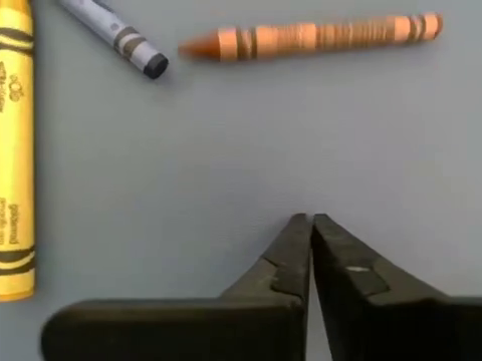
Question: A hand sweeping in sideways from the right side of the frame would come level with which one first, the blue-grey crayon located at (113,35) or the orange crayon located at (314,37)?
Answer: the orange crayon

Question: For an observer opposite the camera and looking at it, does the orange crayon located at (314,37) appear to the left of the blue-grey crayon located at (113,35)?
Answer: yes

